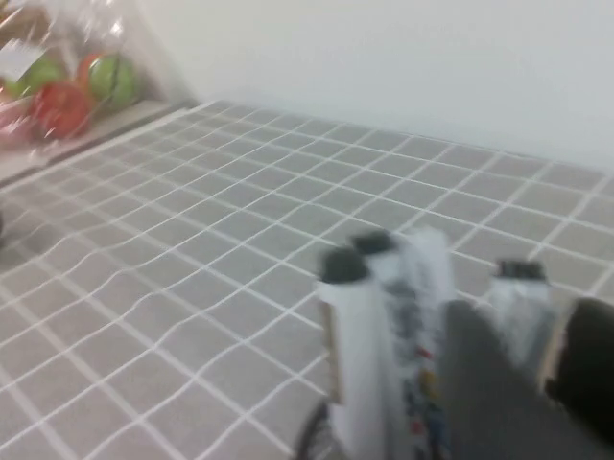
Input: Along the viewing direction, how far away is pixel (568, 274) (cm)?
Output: About 34.4 centimetres.
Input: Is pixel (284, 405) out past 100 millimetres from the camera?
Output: Yes
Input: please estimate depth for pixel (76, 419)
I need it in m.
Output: About 0.318 metres.
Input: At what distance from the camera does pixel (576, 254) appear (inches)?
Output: That's 14.2 inches.
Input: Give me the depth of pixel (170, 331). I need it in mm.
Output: It's 371 millimetres away.
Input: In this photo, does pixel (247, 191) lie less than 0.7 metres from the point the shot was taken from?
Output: Yes
